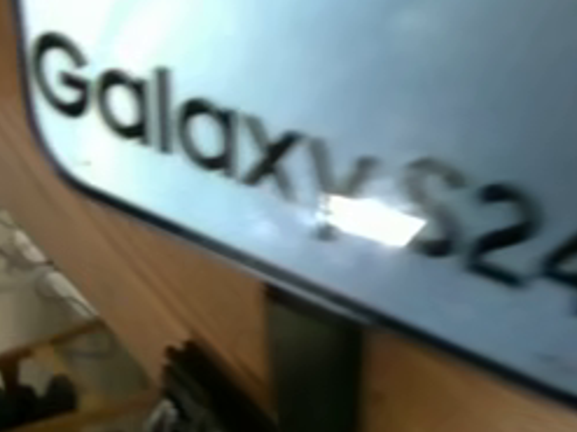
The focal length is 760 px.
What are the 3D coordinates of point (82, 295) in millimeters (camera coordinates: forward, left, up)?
(655, 163, -65)

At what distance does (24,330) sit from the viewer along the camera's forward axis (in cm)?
328.6

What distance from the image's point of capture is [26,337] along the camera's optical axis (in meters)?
3.26

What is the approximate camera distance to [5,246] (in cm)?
346.7

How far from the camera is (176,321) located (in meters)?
0.54

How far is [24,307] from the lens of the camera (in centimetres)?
329.6

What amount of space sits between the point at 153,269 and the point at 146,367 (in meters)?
0.08

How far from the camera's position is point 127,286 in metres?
0.59

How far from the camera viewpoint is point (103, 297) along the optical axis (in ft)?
2.06

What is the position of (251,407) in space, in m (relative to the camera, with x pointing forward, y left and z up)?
(0.476, 0.021, -0.118)

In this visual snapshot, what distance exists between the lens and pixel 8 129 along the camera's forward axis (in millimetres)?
723

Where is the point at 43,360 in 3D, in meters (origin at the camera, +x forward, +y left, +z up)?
(2.422, 0.718, -0.436)

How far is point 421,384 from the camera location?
0.36 m
